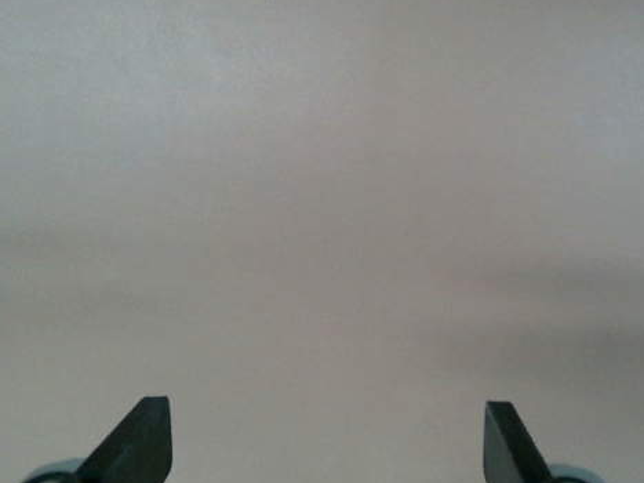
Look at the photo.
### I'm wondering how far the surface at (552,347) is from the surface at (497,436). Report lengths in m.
0.489

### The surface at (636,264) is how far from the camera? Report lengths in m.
0.538

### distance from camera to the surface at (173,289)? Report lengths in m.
0.609

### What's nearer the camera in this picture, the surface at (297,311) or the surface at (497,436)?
surface at (497,436)

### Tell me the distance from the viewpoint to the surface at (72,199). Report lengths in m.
0.603

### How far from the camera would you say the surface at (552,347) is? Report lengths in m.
0.567

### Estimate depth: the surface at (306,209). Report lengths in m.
0.574

